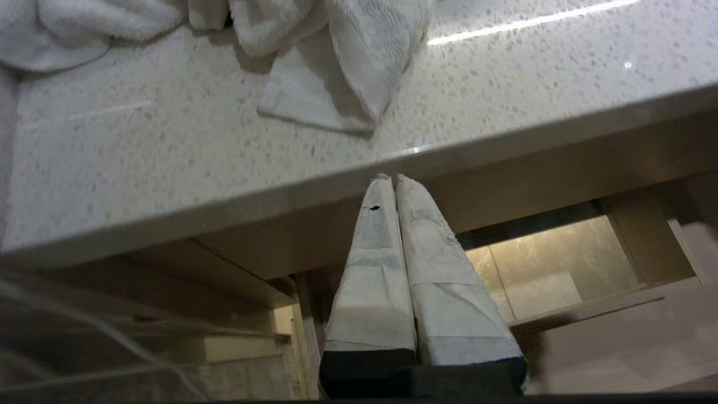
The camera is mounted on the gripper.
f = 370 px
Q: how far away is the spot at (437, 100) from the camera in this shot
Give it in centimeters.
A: Roughly 38.0cm.
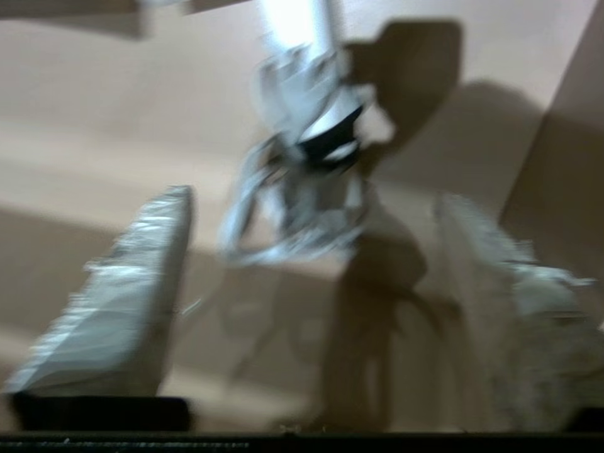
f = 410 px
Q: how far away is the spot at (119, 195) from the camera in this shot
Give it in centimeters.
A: Roughly 28.4cm.
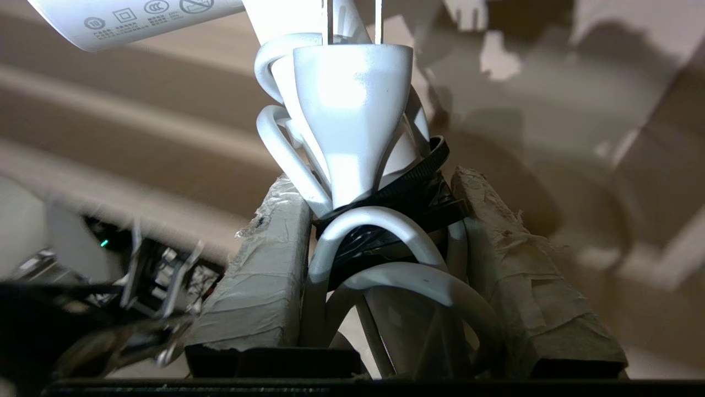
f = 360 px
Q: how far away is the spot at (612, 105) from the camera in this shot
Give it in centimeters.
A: Roughly 46.7cm.
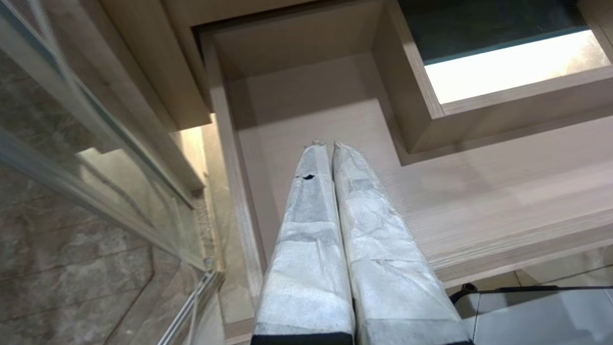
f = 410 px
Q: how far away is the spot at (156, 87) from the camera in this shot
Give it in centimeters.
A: Roughly 56.4cm.
